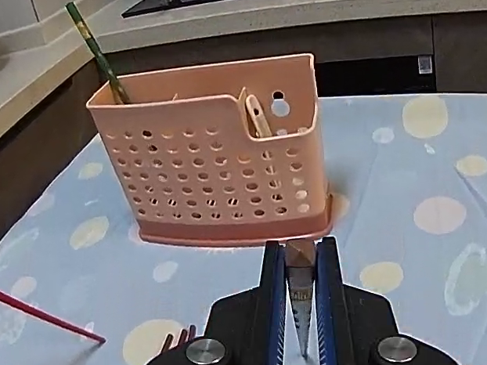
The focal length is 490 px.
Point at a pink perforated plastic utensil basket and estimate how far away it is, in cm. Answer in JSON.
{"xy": [201, 181], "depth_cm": 39.0}
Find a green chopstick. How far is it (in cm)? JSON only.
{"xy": [118, 89], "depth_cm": 41.5}
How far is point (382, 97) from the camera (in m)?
0.549
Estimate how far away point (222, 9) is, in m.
0.903
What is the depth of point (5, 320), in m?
0.364
